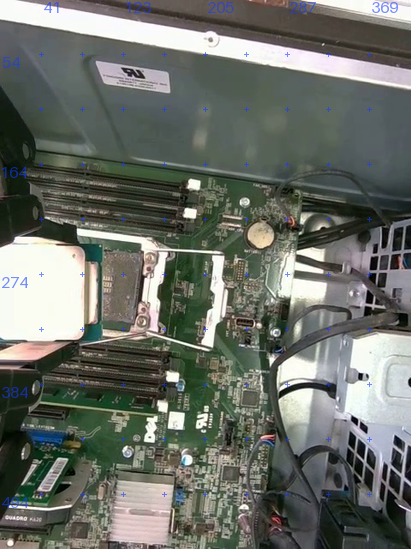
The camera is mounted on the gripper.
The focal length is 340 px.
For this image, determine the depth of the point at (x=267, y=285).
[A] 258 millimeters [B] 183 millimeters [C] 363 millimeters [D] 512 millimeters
[A]
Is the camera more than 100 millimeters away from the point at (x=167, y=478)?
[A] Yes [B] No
[A]
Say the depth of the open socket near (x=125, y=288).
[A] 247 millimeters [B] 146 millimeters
[A]
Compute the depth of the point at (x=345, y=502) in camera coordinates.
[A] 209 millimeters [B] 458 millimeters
[A]
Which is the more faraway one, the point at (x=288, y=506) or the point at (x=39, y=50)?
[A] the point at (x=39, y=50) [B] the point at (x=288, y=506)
[B]
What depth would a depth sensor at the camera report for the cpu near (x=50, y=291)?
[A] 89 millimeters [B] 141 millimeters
[B]
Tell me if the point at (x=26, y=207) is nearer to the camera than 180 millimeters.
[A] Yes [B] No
[A]
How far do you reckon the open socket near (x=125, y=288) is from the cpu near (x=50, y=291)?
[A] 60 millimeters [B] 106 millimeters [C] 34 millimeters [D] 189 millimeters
[B]
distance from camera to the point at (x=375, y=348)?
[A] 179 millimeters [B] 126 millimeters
[A]
